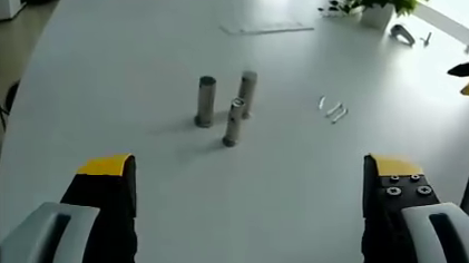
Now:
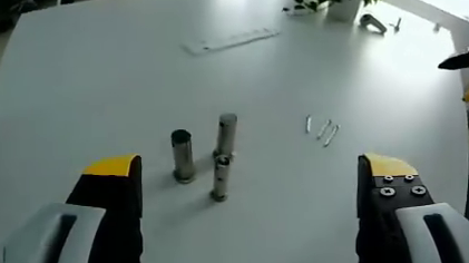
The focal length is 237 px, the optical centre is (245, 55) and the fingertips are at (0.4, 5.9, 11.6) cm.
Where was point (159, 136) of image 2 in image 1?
[186, 93]
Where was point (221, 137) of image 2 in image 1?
[242, 89]
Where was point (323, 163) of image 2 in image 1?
[328, 136]
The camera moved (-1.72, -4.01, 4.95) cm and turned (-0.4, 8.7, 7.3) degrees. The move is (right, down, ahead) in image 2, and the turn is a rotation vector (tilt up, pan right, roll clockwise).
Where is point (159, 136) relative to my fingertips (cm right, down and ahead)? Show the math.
Match in image 1: (186, 93)
Lens distortion: too large to triangulate
Estimated depth ≈ 27.7 cm
Right of the camera ≈ -11.0 cm
Down from the camera ≈ 10.3 cm
Offset = (right, down, depth) − fingertips = (-11.0, 10.3, 27.7) − (0.4, 5.9, 11.6) = (-11.4, 4.4, 16.1) cm
Between the fingers? no
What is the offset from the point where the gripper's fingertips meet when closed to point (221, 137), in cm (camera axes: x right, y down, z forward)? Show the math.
Match in image 1: (242, 89)
Lens distortion: too large to triangulate
Estimated depth ≈ 24.3 cm
Right of the camera ≈ -2.6 cm
Down from the camera ≈ 8.8 cm
Offset = (right, down, depth) − fingertips = (-2.6, 8.8, 24.3) − (0.4, 5.9, 11.6) = (-3.0, 2.9, 12.7) cm
Between the fingers? no
